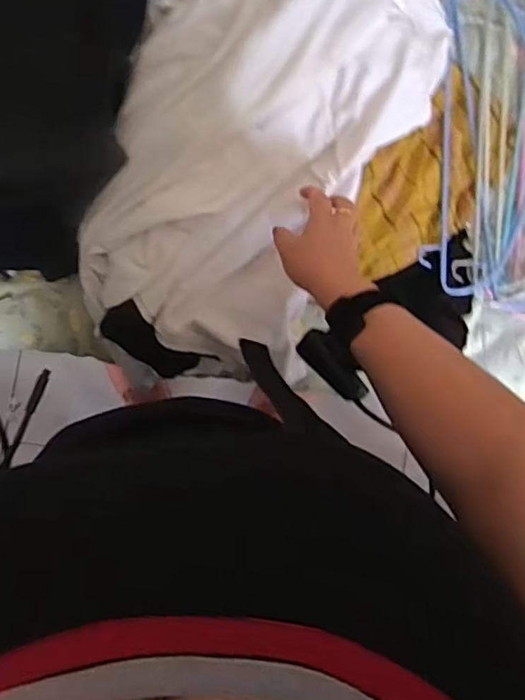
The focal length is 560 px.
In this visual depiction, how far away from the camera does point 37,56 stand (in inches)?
18.41

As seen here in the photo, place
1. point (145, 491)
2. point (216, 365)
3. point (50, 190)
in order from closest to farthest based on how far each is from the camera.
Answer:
point (145, 491) < point (50, 190) < point (216, 365)

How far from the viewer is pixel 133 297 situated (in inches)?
24.09

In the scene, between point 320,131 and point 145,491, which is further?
point 320,131

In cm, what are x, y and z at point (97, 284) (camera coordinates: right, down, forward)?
(-19.2, -8.1, 62.1)

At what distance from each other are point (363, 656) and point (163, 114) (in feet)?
1.613

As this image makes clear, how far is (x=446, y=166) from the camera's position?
2.377 ft

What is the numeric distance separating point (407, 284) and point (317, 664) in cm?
59.8

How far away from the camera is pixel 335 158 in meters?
0.622

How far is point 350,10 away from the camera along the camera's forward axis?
0.577 metres

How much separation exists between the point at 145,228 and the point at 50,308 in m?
0.186

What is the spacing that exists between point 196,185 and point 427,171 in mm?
321

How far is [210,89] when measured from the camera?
1.762ft

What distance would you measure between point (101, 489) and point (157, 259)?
0.235 meters

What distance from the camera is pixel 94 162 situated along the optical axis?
0.577 m

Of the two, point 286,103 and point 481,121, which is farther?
point 481,121

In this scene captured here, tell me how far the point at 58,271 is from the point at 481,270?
0.532m

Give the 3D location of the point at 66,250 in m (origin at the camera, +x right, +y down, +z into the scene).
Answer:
(-0.235, -0.122, 0.629)

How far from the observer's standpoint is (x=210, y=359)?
732 mm

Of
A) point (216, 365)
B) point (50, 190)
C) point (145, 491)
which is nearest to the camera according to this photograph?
point (145, 491)

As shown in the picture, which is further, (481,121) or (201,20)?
(481,121)

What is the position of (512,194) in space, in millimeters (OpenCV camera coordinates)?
(324, -216, 755)

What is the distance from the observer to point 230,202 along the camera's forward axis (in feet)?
1.978
